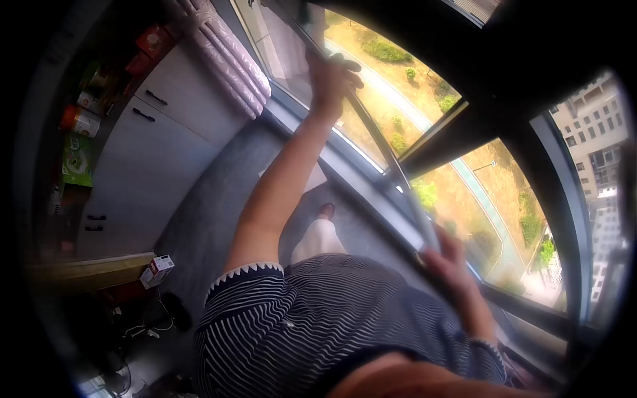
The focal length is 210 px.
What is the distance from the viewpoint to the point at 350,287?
0.797 feet

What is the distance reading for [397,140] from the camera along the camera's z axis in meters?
9.654

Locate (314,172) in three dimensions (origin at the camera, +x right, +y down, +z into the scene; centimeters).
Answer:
(-3.5, -9.6, 97.1)

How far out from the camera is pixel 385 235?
122.1 cm

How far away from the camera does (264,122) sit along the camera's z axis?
1.333 m

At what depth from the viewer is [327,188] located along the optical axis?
1.214 meters

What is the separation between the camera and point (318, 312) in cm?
19.0

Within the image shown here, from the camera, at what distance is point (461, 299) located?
25.4 centimetres

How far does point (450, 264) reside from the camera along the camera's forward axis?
0.820ft

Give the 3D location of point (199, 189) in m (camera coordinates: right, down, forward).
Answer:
(-0.872, -0.019, 1.266)

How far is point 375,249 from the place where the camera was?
4.017 feet

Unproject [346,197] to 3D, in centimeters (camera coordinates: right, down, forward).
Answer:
(14.3, 2.9, 122.2)
